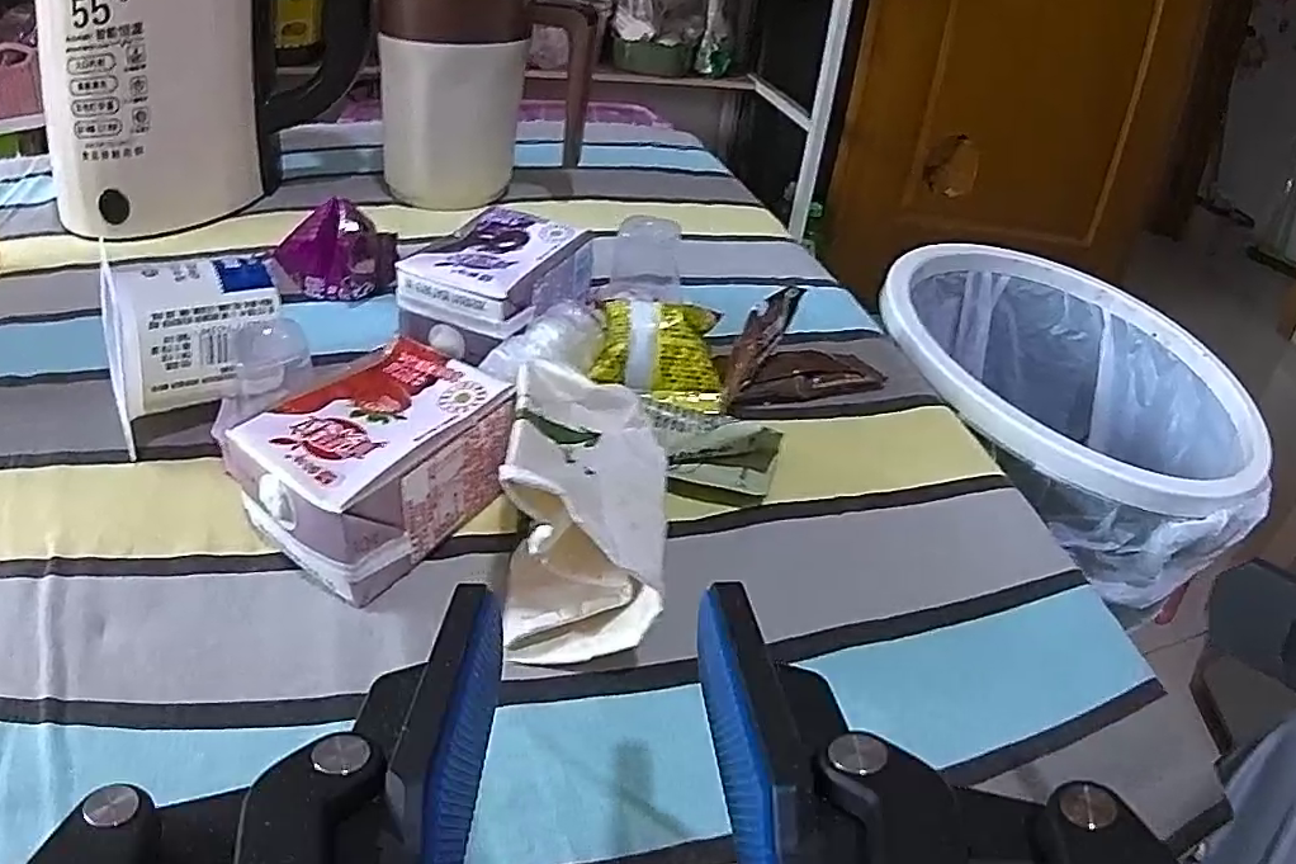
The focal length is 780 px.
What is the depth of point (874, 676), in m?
0.20
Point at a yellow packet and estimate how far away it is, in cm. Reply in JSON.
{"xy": [653, 346], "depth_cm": 28.2}
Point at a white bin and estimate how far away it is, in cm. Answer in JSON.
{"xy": [1027, 335], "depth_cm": 47.7}
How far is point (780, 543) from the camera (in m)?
0.24
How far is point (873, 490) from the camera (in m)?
0.26
